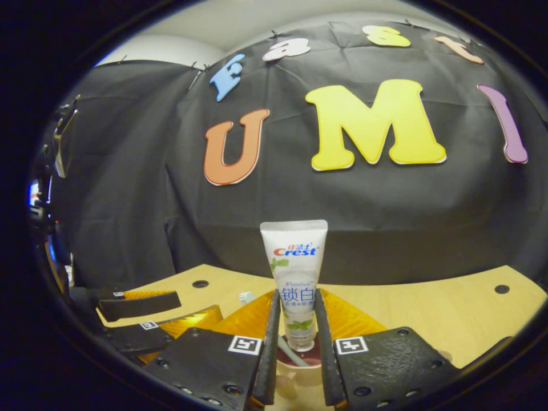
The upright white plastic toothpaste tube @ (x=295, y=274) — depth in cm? roughly 11.2 centimeters
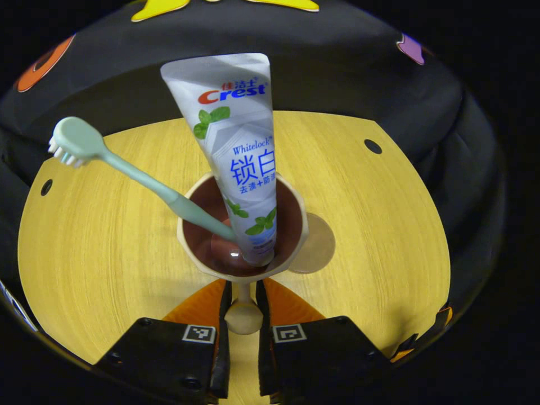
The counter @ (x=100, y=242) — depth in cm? roughly 17.2 centimeters
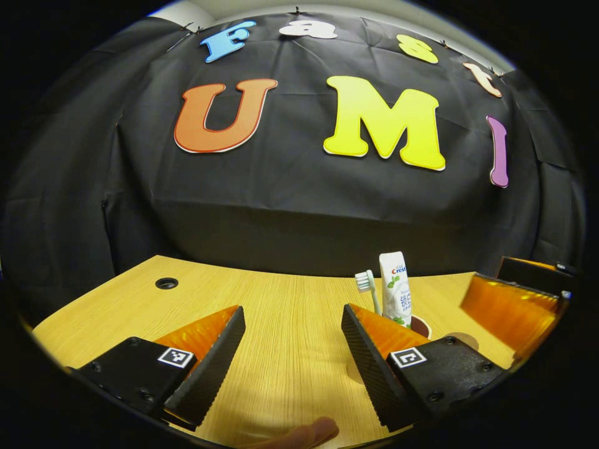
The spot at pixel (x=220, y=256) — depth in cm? roughly 45.3 centimeters
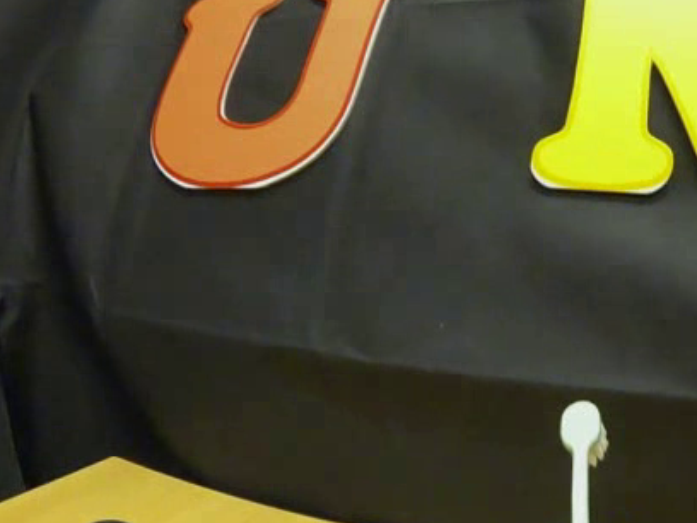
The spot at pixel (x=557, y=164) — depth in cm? roughly 36.9 centimeters
